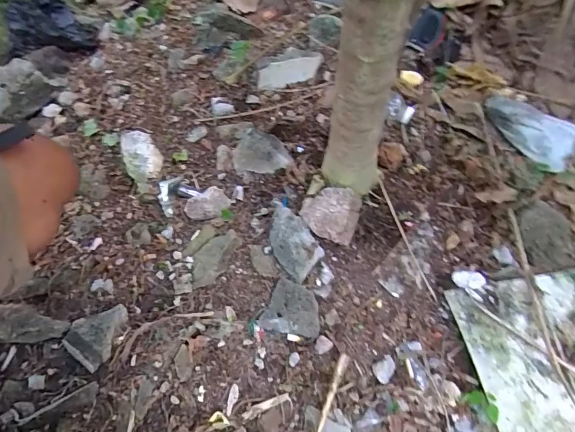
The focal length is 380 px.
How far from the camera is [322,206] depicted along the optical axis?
597 millimetres

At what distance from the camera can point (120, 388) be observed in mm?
513

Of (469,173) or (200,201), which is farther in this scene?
(469,173)

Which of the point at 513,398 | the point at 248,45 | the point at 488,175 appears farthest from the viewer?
the point at 248,45

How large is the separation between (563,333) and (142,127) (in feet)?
2.522

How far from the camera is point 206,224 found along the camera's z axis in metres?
0.629

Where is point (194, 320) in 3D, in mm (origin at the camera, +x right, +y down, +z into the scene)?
(-137, 153, 553)

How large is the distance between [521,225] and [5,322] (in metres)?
0.812

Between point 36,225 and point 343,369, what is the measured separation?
424 millimetres

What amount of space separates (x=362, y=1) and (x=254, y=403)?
1.657 feet

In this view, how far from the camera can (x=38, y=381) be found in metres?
0.525

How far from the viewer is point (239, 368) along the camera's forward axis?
54.5 centimetres

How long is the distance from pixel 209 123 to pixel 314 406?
516 mm

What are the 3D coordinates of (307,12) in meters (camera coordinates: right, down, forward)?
(0.045, -0.464, 0.857)

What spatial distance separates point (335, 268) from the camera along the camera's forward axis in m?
0.602

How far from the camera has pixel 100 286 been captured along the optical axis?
584 millimetres

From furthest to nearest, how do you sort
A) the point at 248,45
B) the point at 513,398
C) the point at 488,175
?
the point at 248,45 > the point at 488,175 > the point at 513,398

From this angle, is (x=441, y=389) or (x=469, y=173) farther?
(x=469, y=173)

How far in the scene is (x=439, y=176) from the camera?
70.5 cm

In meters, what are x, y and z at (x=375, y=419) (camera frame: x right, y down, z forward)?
(0.120, 0.279, 0.517)

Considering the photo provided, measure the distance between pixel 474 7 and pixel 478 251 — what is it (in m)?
0.557

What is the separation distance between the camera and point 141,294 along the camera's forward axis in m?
0.586
